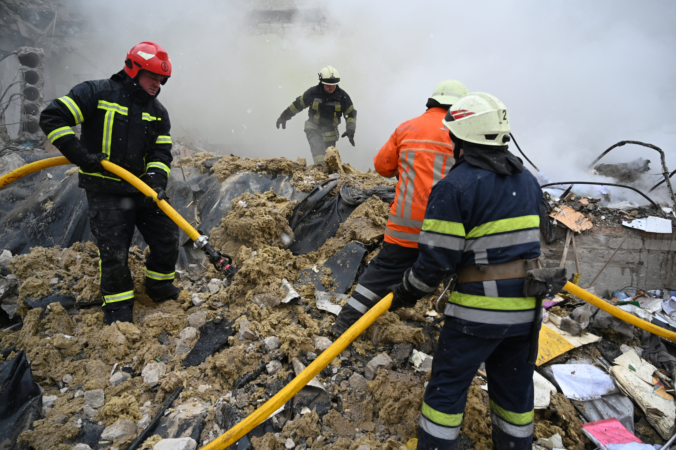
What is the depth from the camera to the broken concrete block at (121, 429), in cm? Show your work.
Edge pixels: (100, 435), (136, 426)
Actual span across the view: about 21.1 cm
Span in the image = sqrt((136 - 100)^2 + (435 - 426)^2) = 37 px
Focal length: about 360 px
Depth = focal length * actual span / span in the image = 360 * 21.1 / 37 = 205.3 cm
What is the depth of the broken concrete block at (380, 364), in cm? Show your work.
Edge pixels: (364, 375), (391, 359)
Actual span across the view: about 22.6 cm
Span in the image = sqrt((391 - 364)^2 + (375 - 359)^2) = 31 px
Depth = focal length * actual span / span in the image = 360 * 22.6 / 31 = 262.5 cm
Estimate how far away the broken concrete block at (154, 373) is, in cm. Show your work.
Edge pixels: (162, 362), (147, 383)
Actual span across the view: about 18.0 cm
Span in the image = sqrt((162 - 147)^2 + (383 - 362)^2) = 26 px
Depth = focal length * actual span / span in the image = 360 * 18.0 / 26 = 249.2 cm
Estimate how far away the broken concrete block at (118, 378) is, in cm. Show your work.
Edge pixels: (111, 384), (129, 373)
Actual span across the view: about 14.2 cm
Span in the image = sqrt((129 - 111)^2 + (384 - 373)^2) = 21 px
Depth = focal length * actual span / span in the image = 360 * 14.2 / 21 = 243.4 cm
